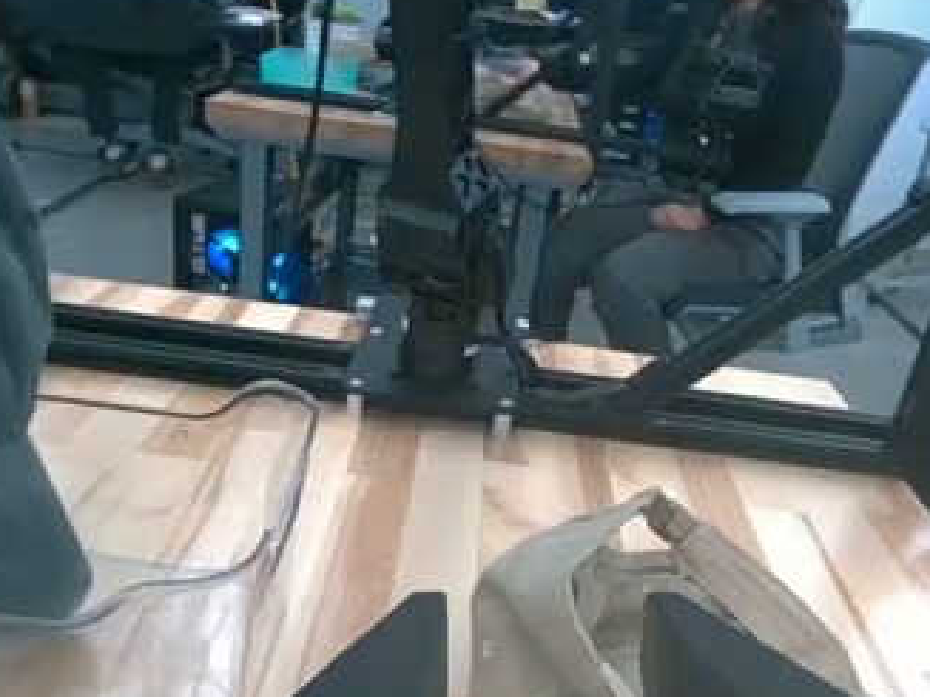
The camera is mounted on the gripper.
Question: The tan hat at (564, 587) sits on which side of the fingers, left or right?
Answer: Right.

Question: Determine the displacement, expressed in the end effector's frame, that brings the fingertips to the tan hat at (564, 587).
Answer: Right 1.2 inches / down 4.6 inches / forward 9.7 inches.

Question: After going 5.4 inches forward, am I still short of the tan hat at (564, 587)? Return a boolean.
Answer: True

